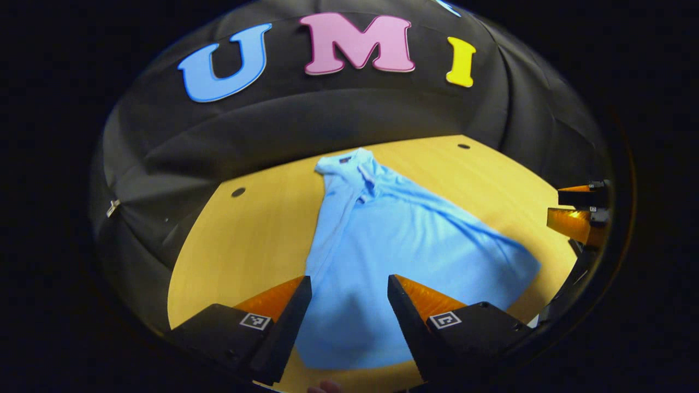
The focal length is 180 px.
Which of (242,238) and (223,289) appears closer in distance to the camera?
(223,289)

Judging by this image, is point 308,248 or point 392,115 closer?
point 308,248

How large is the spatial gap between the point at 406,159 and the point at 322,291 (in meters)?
0.466

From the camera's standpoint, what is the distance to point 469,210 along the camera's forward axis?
298mm

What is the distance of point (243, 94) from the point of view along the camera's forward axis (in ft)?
1.098

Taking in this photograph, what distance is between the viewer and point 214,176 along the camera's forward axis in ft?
1.719

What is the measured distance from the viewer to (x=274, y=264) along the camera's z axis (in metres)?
0.259

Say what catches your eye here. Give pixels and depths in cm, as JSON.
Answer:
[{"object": "wooden table", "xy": [245, 240], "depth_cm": 31.1}, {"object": "light blue polo shirt", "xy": [382, 240], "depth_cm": 27.5}]

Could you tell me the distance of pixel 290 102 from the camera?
411 mm

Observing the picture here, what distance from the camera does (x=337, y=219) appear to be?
1.032ft

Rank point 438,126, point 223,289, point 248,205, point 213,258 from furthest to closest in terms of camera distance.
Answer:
point 438,126, point 248,205, point 213,258, point 223,289

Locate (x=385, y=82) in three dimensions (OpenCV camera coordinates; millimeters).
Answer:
(115, -412, 416)

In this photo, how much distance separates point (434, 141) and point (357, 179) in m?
0.442

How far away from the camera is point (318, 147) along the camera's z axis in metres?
0.578

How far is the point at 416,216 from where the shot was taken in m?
0.303

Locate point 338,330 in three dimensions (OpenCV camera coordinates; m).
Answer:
(-0.012, 0.186, 0.160)

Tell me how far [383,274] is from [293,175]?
0.422 meters

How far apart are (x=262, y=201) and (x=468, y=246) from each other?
47.4 cm
